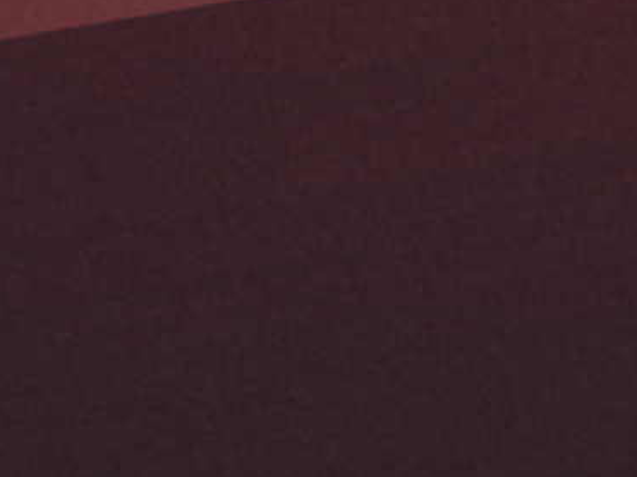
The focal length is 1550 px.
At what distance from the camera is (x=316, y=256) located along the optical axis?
0.384 meters

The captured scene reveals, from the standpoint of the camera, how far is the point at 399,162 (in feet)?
1.173

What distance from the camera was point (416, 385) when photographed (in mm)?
440

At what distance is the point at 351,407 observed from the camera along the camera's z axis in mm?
446
